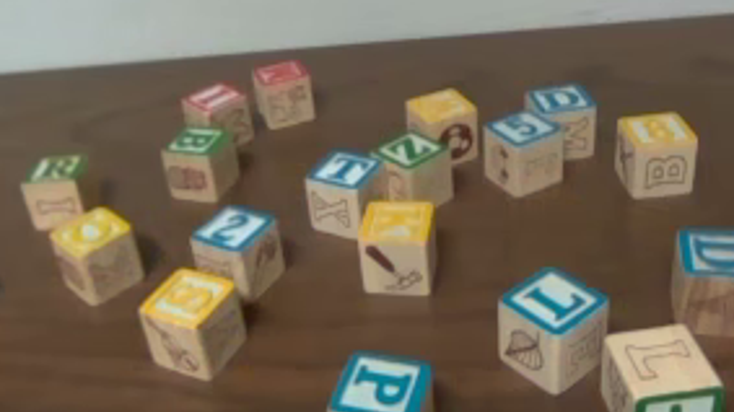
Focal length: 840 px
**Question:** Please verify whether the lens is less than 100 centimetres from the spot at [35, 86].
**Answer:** Yes

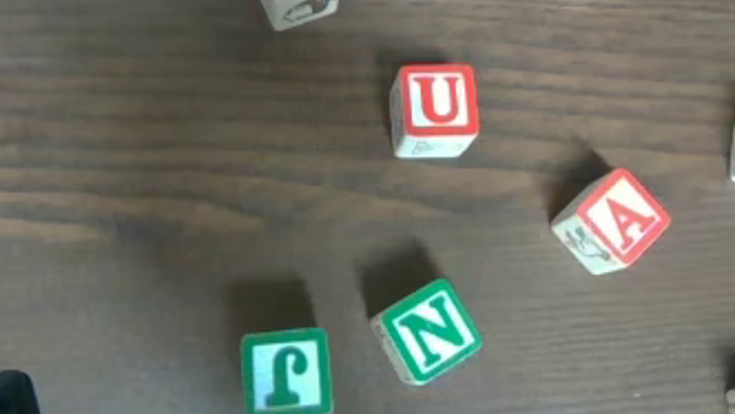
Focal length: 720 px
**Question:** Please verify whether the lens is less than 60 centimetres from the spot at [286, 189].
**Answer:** Yes

